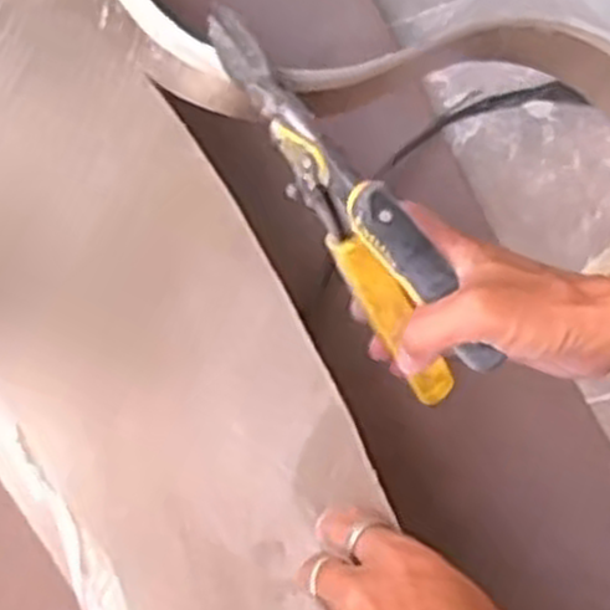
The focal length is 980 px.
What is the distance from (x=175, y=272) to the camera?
0.563 meters

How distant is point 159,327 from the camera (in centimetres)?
57.4

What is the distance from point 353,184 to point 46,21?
0.272 metres

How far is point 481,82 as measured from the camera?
2.440 feet

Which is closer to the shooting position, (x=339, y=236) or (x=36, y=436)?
(x=339, y=236)

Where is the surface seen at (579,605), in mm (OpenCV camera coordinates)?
(158, 172, 573)

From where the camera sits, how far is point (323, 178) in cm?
49.9

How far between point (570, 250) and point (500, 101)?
0.126m

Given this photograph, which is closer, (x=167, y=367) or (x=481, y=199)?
(x=167, y=367)

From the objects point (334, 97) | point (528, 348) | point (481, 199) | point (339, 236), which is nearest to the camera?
point (528, 348)

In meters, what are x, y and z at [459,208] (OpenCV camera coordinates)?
(0.107, -0.067, 0.676)

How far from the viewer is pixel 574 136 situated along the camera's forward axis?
71.8cm

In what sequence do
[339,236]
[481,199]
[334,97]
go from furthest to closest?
[481,199]
[334,97]
[339,236]

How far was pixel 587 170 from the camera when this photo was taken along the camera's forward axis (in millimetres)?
707

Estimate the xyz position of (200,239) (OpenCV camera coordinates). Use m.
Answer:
(-0.058, -0.037, 0.547)

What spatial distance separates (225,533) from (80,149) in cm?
25.0

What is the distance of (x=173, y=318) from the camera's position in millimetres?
566

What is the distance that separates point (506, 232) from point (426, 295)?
0.232 metres

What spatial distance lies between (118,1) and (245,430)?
0.267 m

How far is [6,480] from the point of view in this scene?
2.094ft

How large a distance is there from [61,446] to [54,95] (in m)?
0.221

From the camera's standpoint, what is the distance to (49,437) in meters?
0.629

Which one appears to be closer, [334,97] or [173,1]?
[334,97]
